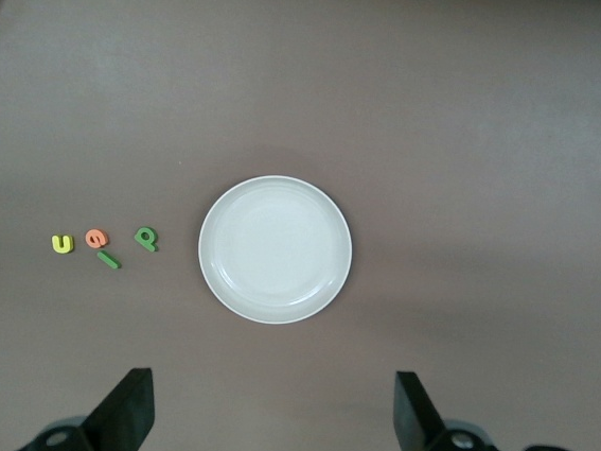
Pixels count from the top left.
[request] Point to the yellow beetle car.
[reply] No yellow beetle car in this image
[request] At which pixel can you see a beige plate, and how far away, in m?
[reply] x=275, y=249, 0.551 m
